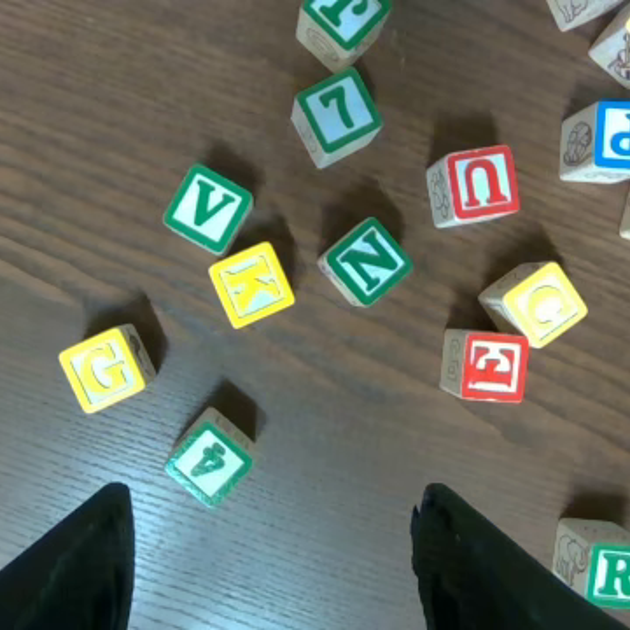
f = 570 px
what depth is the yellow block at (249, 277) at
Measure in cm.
25.0 centimeters
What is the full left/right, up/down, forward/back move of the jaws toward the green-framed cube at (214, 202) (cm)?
2.4 centimeters left, 0.7 centimeters up, 17.4 centimeters forward
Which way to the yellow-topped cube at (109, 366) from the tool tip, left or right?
Left
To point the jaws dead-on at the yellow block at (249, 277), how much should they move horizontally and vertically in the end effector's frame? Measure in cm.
0.9 centimeters left, 2.3 centimeters down
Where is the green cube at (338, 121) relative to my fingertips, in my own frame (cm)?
3.0 centimeters right, 3.9 centimeters up, 19.0 centimeters forward
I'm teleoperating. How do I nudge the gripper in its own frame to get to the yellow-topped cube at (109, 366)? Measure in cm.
7.0 centimeters left, 5.8 centimeters down, 14.3 centimeters forward
